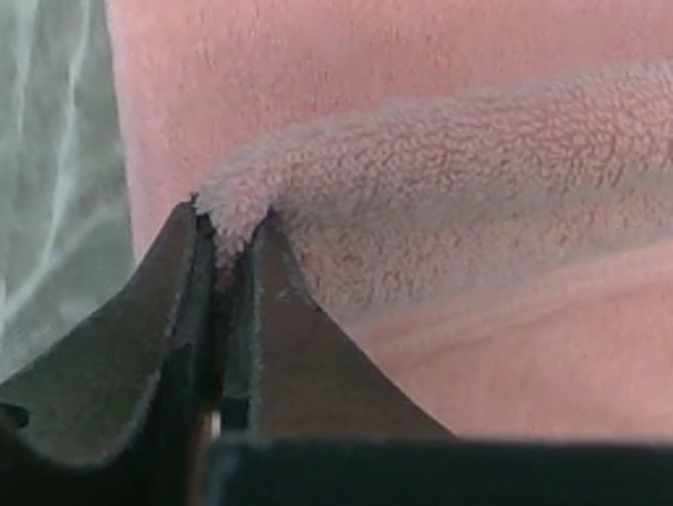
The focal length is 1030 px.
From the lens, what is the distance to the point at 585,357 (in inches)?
9.86

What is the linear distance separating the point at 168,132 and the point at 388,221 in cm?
9.0

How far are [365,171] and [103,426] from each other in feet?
0.276

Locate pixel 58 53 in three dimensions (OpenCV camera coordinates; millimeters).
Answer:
(-64, -45, 229)

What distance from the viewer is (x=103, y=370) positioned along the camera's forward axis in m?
0.088

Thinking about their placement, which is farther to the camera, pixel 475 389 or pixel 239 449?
pixel 475 389

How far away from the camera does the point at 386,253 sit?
0.165m

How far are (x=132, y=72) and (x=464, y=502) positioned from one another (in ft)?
0.690

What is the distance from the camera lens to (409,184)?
15.7 cm

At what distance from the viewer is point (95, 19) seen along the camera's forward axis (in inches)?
9.03

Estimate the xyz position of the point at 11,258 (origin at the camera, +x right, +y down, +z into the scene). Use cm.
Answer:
(-7.5, 0.1, 23.6)

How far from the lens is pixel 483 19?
0.246 meters

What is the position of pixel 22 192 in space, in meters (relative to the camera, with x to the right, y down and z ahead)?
(-0.072, -0.014, 0.233)

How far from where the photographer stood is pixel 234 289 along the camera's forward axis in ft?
0.380

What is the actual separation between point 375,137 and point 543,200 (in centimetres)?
3.6

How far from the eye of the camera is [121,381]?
86 mm

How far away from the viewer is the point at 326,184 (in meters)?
0.150

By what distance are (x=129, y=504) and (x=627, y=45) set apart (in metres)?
0.226

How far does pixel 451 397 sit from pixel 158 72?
99 mm
